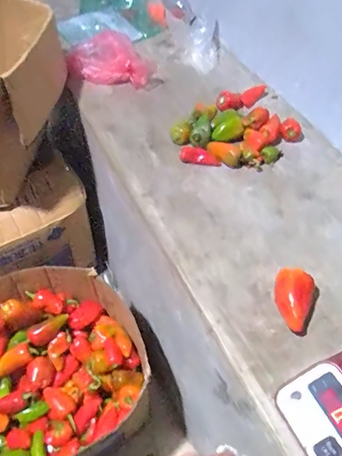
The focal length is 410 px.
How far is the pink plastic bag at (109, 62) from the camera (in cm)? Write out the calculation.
Opposite edges: (66, 59), (151, 67)
Physical size ≈ 20.1 cm
Size in pixels = √((151 - 66)² + (67 - 59)²) = 85 px
Distance from the camera = focal length · physical size / size in pixels = 410 · 20.1 / 85 = 97.0 cm
